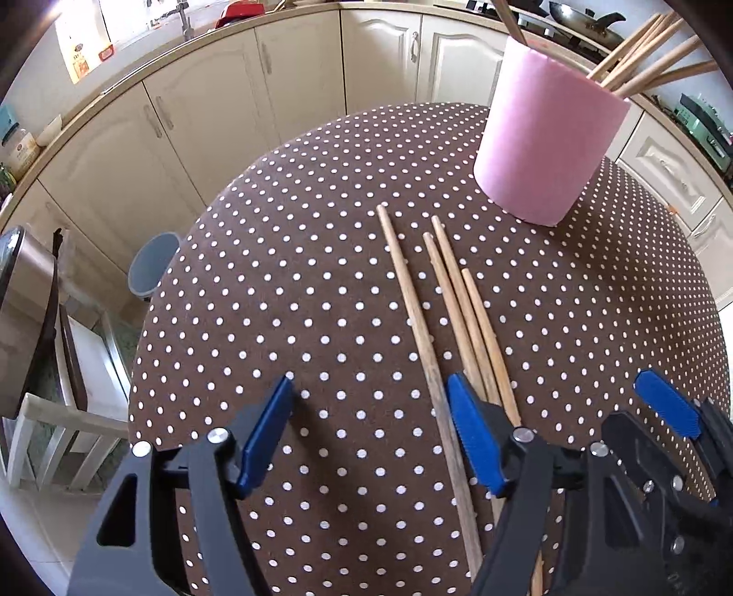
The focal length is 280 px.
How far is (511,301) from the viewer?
139mm

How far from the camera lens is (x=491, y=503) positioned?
0.097 metres

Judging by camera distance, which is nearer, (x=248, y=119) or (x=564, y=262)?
(x=564, y=262)

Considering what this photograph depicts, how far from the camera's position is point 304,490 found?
0.336ft

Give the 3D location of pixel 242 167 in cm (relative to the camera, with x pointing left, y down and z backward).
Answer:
(52.7, -58.2, -98.8)

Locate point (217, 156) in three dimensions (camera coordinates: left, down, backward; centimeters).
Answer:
(57.5, -57.5, -84.9)

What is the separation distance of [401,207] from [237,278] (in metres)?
0.106

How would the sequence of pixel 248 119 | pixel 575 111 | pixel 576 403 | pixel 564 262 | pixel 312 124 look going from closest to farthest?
pixel 575 111 < pixel 576 403 < pixel 564 262 < pixel 248 119 < pixel 312 124

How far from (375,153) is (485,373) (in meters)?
0.169

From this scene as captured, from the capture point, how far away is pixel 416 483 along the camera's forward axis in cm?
10.4

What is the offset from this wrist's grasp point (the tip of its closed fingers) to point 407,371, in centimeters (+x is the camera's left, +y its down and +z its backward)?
(-1.7, -0.6, 0.5)

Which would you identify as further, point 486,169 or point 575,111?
point 486,169

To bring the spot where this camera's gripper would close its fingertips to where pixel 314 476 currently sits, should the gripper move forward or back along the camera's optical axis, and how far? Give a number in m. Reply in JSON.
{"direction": "back", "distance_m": 0.025}

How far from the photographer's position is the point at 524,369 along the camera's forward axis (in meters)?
0.123

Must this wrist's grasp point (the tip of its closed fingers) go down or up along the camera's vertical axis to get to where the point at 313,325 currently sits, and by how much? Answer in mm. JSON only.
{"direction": "up", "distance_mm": 26}

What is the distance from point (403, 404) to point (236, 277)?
11.2 centimetres

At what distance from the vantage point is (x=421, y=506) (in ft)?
0.325

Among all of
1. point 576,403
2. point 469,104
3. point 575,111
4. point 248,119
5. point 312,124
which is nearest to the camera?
point 575,111

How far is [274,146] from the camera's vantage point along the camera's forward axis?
1.043 m

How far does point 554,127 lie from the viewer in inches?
3.92

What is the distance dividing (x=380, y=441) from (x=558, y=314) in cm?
11.8

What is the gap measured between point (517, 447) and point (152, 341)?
7.24 inches

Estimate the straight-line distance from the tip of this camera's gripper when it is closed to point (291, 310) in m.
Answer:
0.052

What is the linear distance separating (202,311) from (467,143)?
23.3cm

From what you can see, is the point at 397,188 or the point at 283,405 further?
the point at 397,188

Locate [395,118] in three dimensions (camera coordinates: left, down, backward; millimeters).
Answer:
(-24, -174, -217)

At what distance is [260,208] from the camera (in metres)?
0.169
